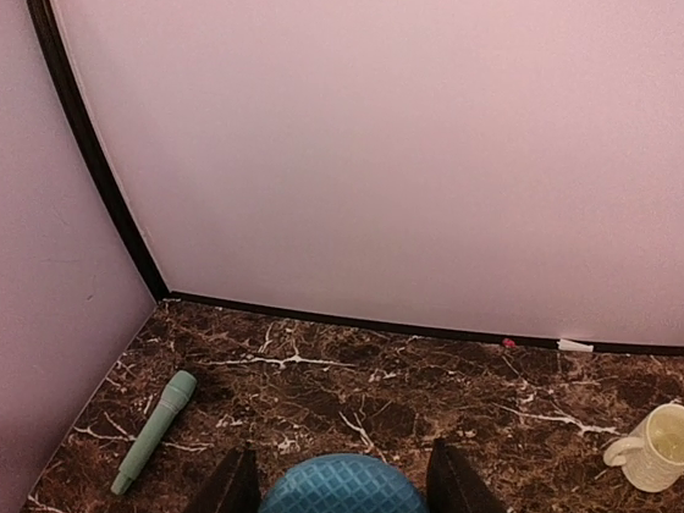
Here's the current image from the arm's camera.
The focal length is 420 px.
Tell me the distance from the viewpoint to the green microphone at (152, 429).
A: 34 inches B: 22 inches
B
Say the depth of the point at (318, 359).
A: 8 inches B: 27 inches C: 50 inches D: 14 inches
B
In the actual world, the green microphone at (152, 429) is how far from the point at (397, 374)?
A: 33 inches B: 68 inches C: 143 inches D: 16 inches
D
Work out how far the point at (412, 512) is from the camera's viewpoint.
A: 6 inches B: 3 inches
B
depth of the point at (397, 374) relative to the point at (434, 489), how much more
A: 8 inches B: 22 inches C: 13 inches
B
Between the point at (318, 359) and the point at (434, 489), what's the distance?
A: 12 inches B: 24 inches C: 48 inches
B
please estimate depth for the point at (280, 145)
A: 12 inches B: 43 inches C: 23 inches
C
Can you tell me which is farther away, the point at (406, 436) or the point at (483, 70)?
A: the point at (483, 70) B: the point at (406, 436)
B
